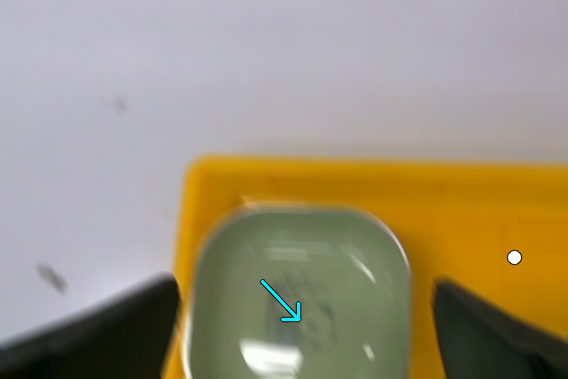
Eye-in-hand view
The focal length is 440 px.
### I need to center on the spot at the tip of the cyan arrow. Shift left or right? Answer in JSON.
{"estimate": "left"}

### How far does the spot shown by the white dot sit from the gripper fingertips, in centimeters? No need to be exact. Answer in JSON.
{"estimate_cm": 25}

